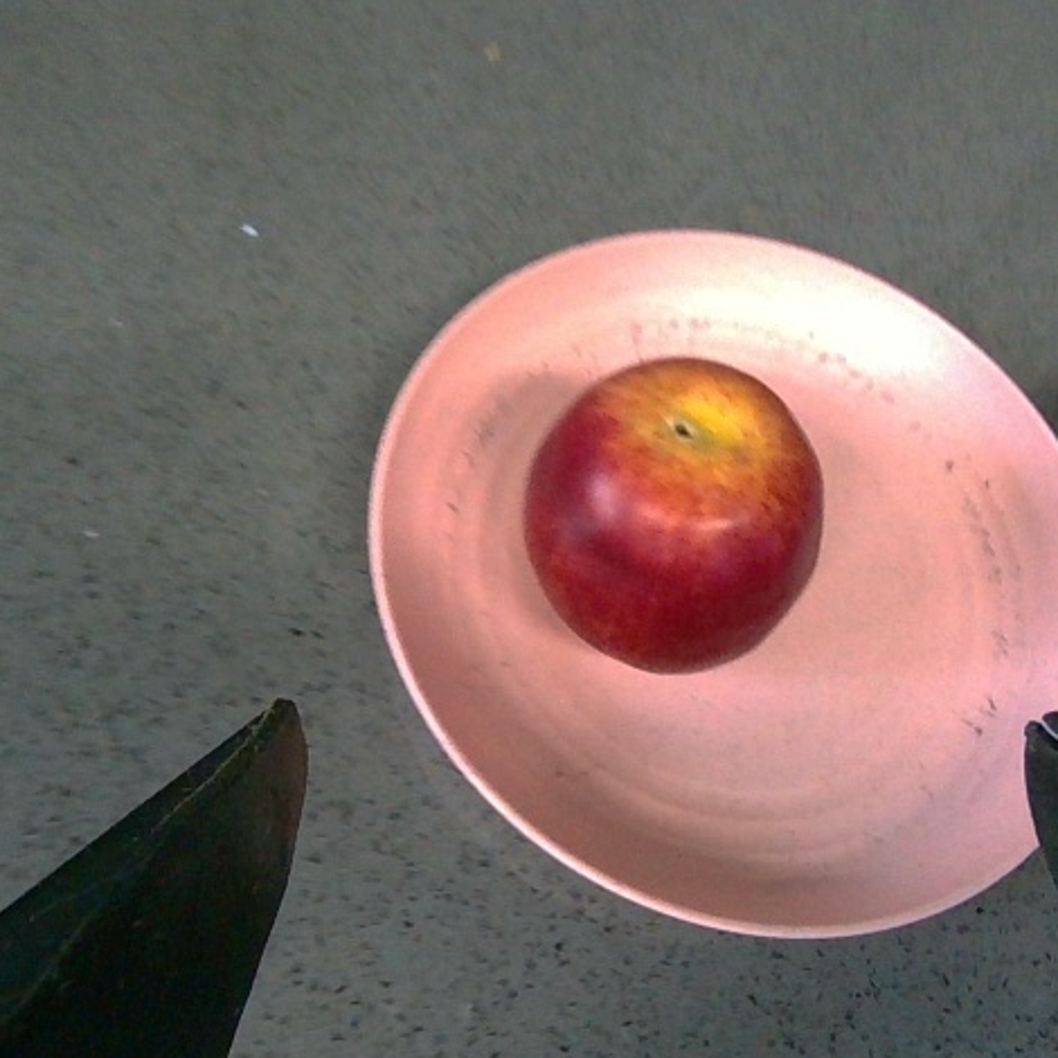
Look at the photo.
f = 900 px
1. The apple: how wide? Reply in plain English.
To grasp the apple, the gripper must open about 7.9 centimeters.
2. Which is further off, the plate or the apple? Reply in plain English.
Of the pair the plate and the apple, the one farther out is the plate.
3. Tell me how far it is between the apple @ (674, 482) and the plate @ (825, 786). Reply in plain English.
Measured point to point, the apple @ (674, 482) and the plate @ (825, 786) are 10.7 centimeters apart.
